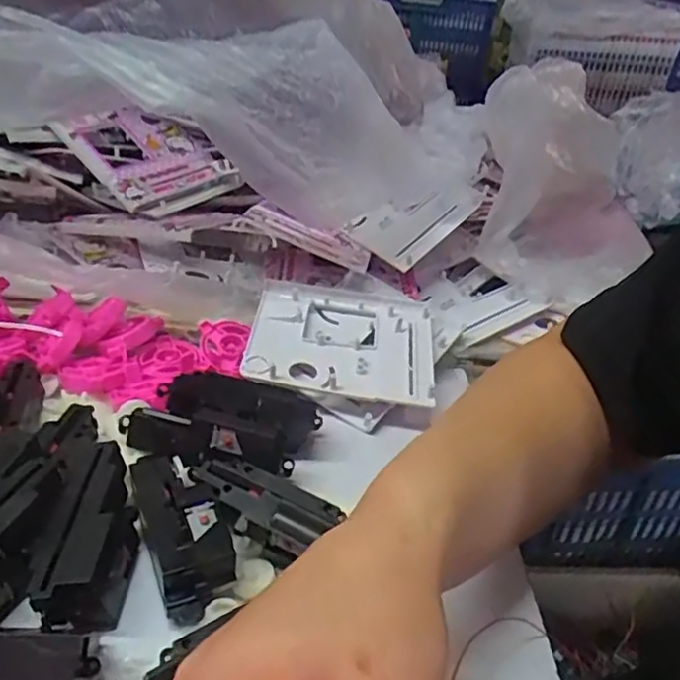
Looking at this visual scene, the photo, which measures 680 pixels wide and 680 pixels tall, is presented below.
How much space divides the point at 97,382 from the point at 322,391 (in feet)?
0.521

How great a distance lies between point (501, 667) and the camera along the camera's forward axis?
320 millimetres

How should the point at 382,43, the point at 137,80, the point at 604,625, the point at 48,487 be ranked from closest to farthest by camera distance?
the point at 48,487
the point at 137,80
the point at 382,43
the point at 604,625

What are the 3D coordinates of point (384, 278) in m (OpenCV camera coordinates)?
(0.041, -0.056, 0.589)

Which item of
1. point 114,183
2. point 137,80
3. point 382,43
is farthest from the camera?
point 382,43

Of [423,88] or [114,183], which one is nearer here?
[114,183]

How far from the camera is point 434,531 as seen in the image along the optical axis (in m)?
0.220

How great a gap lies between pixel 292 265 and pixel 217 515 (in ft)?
1.036

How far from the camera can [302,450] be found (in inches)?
17.31

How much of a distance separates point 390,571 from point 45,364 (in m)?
0.353

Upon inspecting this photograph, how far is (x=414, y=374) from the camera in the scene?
479mm

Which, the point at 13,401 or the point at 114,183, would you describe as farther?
the point at 114,183

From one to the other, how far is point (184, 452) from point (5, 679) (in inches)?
5.97

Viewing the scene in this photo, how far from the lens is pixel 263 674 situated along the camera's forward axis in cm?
17.6

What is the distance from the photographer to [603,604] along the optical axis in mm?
1002

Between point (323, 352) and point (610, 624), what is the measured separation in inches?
32.47

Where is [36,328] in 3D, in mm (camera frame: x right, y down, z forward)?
(-225, -8, 482)

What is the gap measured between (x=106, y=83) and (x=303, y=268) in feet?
0.806

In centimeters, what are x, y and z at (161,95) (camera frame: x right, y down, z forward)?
(-11.2, -15.4, 40.9)

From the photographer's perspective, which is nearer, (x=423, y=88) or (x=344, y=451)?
(x=344, y=451)

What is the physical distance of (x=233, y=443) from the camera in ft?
1.249

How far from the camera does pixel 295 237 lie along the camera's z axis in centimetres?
55.1

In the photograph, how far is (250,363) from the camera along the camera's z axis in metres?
0.477
